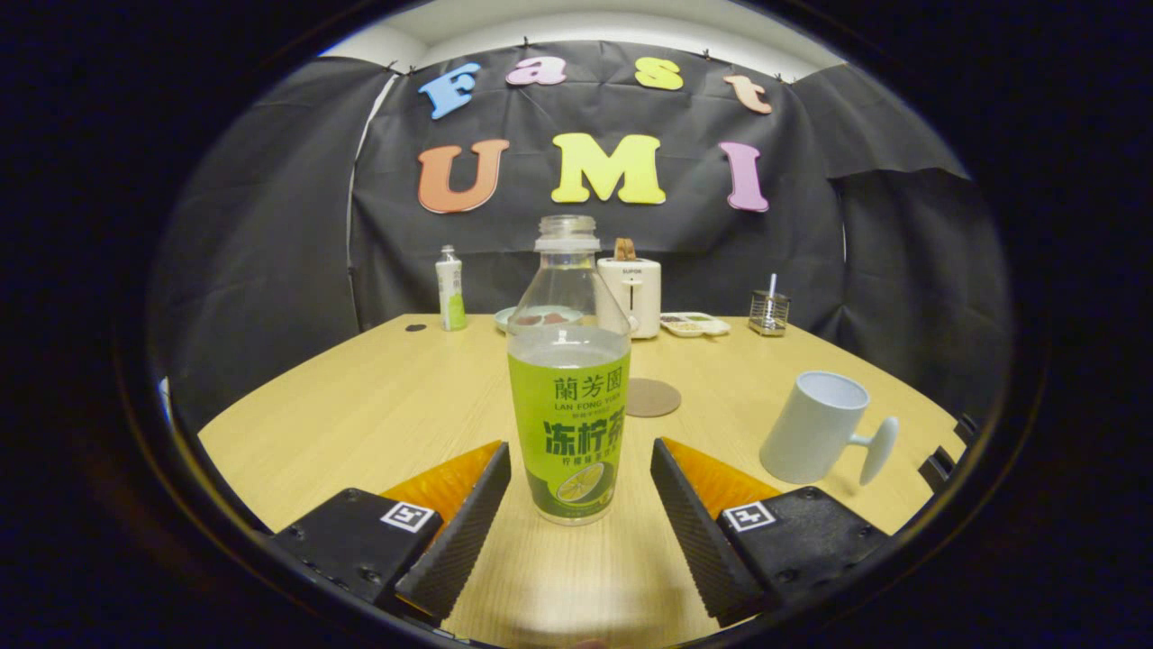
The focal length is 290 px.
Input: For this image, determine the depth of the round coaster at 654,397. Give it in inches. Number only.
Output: 13.0
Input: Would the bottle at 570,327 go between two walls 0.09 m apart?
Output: yep
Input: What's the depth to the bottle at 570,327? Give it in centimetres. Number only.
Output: 12.0
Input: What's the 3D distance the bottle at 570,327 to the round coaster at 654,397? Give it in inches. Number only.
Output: 9.7
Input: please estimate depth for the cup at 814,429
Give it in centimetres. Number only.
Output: 15.8
